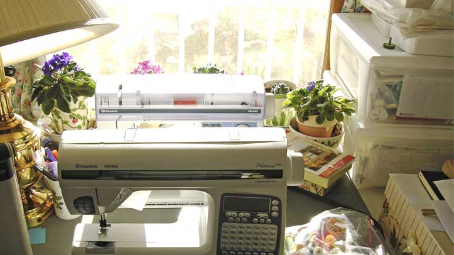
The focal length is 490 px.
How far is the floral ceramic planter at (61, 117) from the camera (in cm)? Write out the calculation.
Endpoints: (44, 120), (88, 111)
Real span ≈ 12.5 cm
Span in the image = √((88 − 44)² + (120 − 111)²) = 45 px
Depth = focal length × real span ÷ span in the image = 490 × 12.5 ÷ 45 = 136.1 cm
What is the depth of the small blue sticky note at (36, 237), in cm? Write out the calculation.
Endpoints: (37, 227), (37, 244)
Real span ≈ 3.9 cm
Span in the image = 244 − 227 = 17 px
Depth = focal length × real span ÷ span in the image = 490 × 3.9 ÷ 17 = 112.4 cm
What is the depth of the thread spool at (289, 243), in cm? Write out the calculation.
Endpoints: (289, 235), (289, 249)
Real span ≈ 3.1 cm
Span in the image = 249 − 235 = 14 px
Depth = focal length × real span ÷ span in the image = 490 × 3.1 ÷ 14 = 108.5 cm
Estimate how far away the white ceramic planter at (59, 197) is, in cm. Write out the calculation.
Endpoints: (45, 178), (73, 219)
Real span ≈ 11.8 cm
Span in the image = √((73 − 45)² + (219 − 178)²) = 50 px
Depth = focal length × real span ÷ span in the image = 490 × 11.8 ÷ 50 = 115.6 cm
